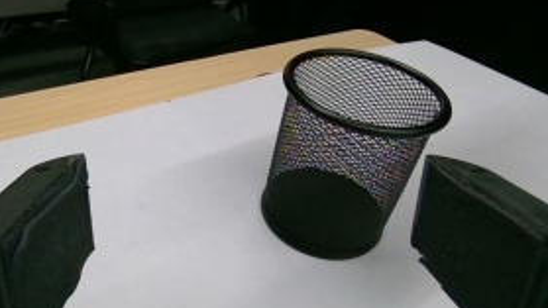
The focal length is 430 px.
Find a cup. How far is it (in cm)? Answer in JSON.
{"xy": [354, 152], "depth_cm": 21.1}
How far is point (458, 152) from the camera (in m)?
0.370
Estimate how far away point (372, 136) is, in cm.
20.1
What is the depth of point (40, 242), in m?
0.077
